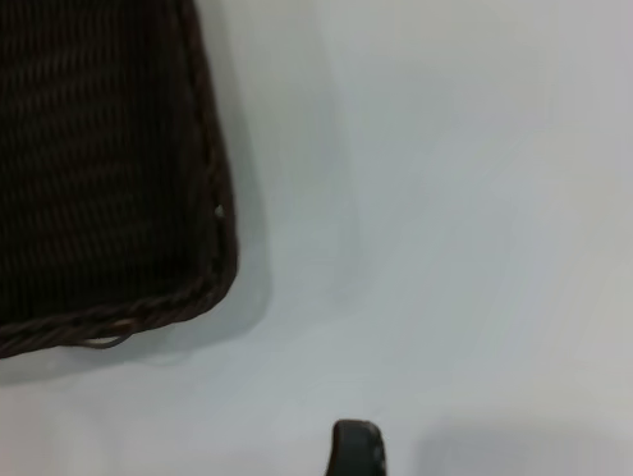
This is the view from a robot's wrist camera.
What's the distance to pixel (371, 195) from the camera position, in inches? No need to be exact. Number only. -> 19
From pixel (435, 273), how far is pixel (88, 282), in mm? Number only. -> 217
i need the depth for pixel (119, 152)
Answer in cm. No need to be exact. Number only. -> 51
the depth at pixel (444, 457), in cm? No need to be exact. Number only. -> 45
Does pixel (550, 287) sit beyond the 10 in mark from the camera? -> yes
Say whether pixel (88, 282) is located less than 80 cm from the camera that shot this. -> yes
